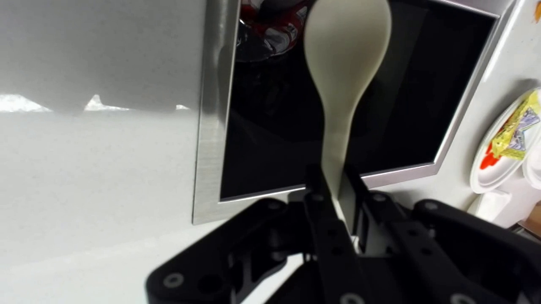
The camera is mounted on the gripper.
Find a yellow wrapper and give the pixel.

(513, 135)

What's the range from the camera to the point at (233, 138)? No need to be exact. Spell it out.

Eight inches

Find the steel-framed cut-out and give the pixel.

(214, 126)

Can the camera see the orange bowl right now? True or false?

False

